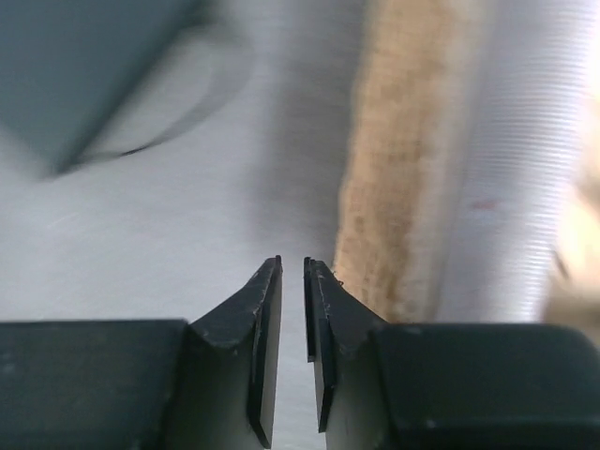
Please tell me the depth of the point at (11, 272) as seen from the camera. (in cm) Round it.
24
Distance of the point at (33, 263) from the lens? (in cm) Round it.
24
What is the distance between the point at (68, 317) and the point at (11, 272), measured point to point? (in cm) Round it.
5
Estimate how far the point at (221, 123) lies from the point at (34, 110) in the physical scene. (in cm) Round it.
11
